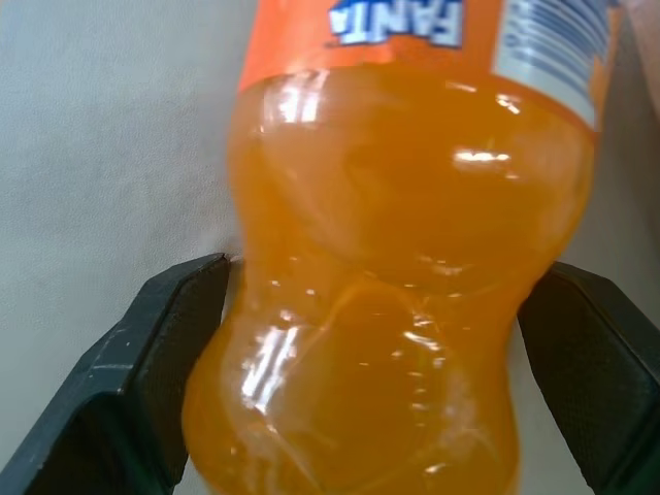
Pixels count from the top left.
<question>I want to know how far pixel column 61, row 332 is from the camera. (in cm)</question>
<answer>9.1</answer>
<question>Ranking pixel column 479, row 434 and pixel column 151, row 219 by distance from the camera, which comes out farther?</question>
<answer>pixel column 151, row 219</answer>
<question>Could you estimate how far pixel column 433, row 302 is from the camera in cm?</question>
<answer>6.6</answer>
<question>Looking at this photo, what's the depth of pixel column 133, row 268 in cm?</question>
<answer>9.4</answer>
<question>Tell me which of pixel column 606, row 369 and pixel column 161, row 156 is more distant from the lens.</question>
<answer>pixel column 161, row 156</answer>
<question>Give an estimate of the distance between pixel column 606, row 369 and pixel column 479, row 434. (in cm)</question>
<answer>2.3</answer>
